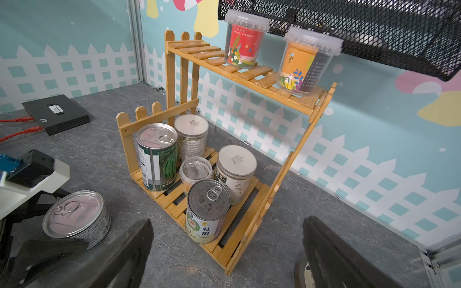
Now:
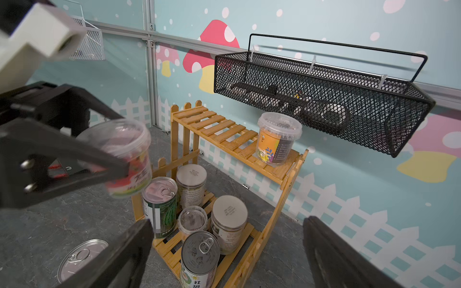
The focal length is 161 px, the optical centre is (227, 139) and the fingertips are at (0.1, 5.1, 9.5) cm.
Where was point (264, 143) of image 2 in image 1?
[292, 64]
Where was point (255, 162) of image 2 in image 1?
[278, 91]
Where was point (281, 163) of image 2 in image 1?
[309, 92]
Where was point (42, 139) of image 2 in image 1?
out of view
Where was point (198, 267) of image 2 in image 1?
[208, 213]
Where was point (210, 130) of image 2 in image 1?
[216, 61]
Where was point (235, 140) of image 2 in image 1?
[249, 71]
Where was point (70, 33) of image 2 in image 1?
out of view
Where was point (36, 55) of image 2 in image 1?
out of view
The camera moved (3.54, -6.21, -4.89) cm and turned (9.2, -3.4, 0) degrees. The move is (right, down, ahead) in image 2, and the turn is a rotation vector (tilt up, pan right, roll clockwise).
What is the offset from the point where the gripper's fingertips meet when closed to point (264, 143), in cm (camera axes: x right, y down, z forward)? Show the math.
Same point in image 1: (292, 64)
Lens distortion: small, but non-square pixels can throw off triangulation
Estimated depth: about 26.4 cm
Right of the camera = (x - centre x) * depth / focal length = (264 - 227) * 26.4 / 161 = 6.1 cm
Down from the camera = (y - centre y) * depth / focal length = (143 - 139) * 26.4 / 161 = 0.7 cm
From the fingertips = (right, down, depth) - fingertips = (6.1, 0.7, 26.4) - (0.1, 5.1, 9.5) = (6.0, -4.4, 16.9) cm
Between the fingers? no
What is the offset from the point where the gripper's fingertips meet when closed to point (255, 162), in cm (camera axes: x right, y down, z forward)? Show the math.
Same point in image 1: (278, 91)
Lens distortion: small, but non-square pixels can throw off triangulation
Estimated depth: about 27.9 cm
Right of the camera: about 5.0 cm
Down from the camera: about 3.7 cm
From the fingertips = (right, down, depth) - fingertips = (5.0, 3.7, 27.9) - (0.1, 5.1, 9.5) = (4.9, -1.4, 18.4) cm
Between the fingers? no
